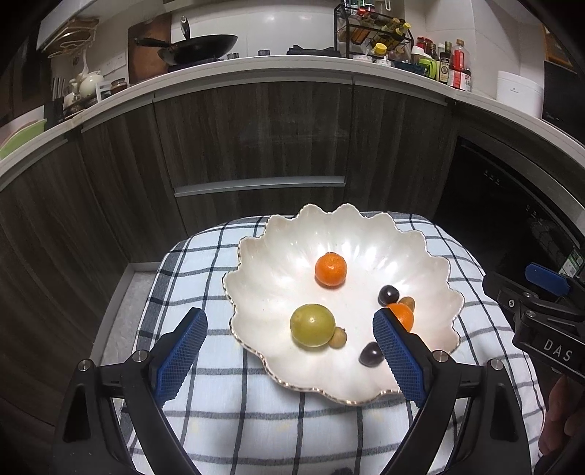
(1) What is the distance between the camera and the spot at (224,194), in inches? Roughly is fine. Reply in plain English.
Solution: From the lens, the spot at (224,194) is about 28 in away.
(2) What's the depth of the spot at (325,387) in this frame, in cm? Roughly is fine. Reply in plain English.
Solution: The range from the camera to the spot at (325,387) is 18 cm.
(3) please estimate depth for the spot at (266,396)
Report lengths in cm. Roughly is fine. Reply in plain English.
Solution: The spot at (266,396) has a depth from the camera of 20 cm.
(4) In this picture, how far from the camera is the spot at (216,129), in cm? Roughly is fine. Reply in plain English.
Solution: The distance between the lens and the spot at (216,129) is 57 cm.
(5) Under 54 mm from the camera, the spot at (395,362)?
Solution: Nope.
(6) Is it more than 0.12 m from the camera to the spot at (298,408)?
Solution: Yep.
